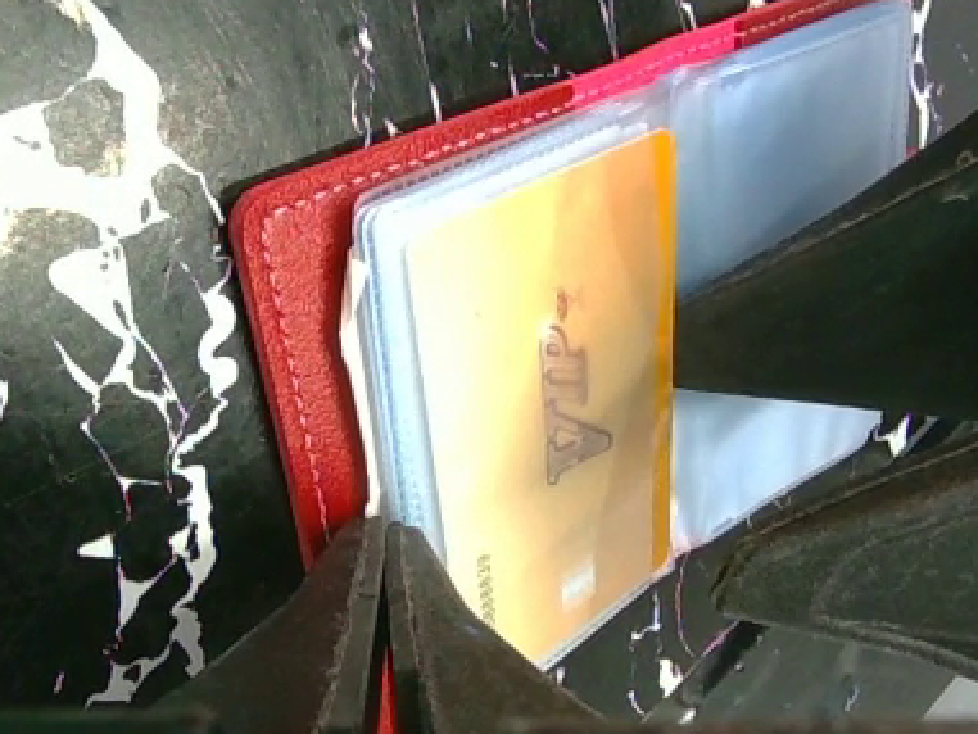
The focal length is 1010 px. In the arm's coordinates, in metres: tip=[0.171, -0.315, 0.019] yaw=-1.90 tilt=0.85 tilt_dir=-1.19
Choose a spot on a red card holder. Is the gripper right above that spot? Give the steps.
Red card holder: pixel (291, 221)
Going straight down, the gripper lands at: (358, 531)
Gap right in the image ≈ -0.013 m
Gap up in the image ≈ 0.048 m
Image right, in the arm's axes = (cos(yaw), sin(yaw)) = (cos(-1.90), sin(-1.90)) = (-0.323, -0.946)
Image up, in the arm's axes = (-sin(yaw), cos(yaw)) = (0.946, -0.323)
Move = gap right × image right + gap up × image up = -0.013 × (-0.323, -0.946) + 0.048 × (0.946, -0.323) = (0.050, -0.003) m
Goal = tip + move = (0.171, -0.315) + (0.050, -0.003) = (0.221, -0.318) m
Distance to move = √(0.050² + (-0.003)²) = 0.050 m
Lined up (within 0.02 m)? 0.050 ≥ 0.02, so no
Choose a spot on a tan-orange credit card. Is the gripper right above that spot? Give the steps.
Tan-orange credit card: pixel (542, 291)
Going straight down, the gripper lands at: (358, 531)
Gap right in the image ≈ 0.029 m
Gap up in the image ≈ 0.034 m
Image right, in the arm's axes = (cos(yaw), sin(yaw)) = (cos(-1.90), sin(-1.90)) = (-0.323, -0.946)
Image up, in the arm's axes = (-sin(yaw), cos(yaw)) = (0.946, -0.323)
Move = gap right × image right + gap up × image up = 0.029 × (-0.323, -0.946) + 0.034 × (0.946, -0.323) = (0.023, -0.038) m
Goal = tip + move = (0.171, -0.315) + (0.023, -0.038) = (0.194, -0.353) m
Distance to move = √(0.023² + (-0.038)²) = 0.044 m
Lined up (within 0.02 m)? 0.044 ≥ 0.02, so no
